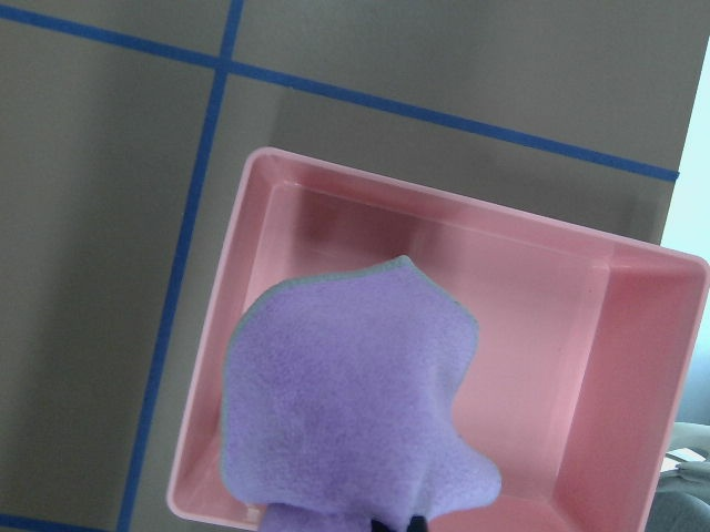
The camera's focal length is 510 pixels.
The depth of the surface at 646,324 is 0.40 m.
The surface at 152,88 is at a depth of 0.41 m.
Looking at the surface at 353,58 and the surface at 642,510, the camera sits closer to the surface at 642,510.
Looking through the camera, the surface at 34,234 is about 0.41 m away.
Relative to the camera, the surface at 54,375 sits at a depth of 0.42 m.
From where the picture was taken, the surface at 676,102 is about 0.45 m away.
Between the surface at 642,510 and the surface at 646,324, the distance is 0.13 m.
